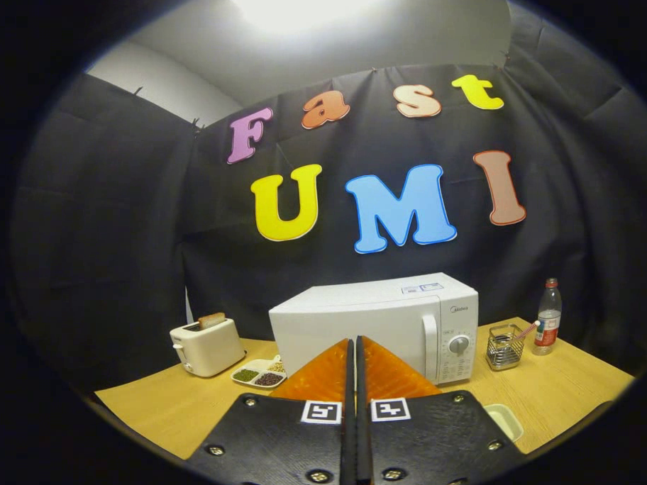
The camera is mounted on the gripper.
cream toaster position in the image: (207,347)
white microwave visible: yes
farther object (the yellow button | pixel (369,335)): not visible
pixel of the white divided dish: (259,374)
